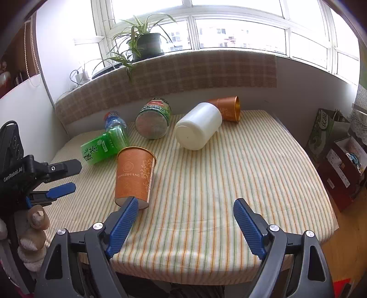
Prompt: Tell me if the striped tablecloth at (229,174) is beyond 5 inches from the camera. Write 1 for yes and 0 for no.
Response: 1

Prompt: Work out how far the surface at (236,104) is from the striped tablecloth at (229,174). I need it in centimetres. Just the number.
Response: 20.4

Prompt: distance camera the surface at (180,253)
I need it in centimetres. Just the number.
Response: 15.5

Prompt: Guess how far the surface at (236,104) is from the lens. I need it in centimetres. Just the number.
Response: 33.9

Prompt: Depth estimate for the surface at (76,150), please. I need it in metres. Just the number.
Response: 0.402

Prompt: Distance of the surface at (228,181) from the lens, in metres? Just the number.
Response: 0.232

